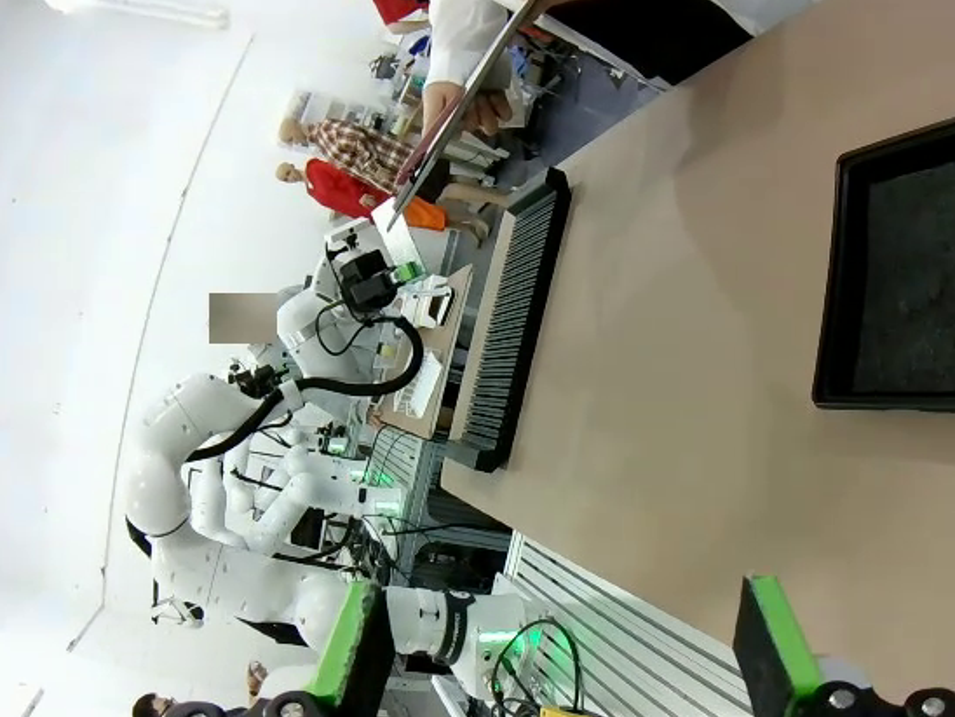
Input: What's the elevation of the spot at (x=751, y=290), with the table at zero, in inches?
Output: 0.0 inches
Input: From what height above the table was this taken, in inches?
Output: 13.5 inches
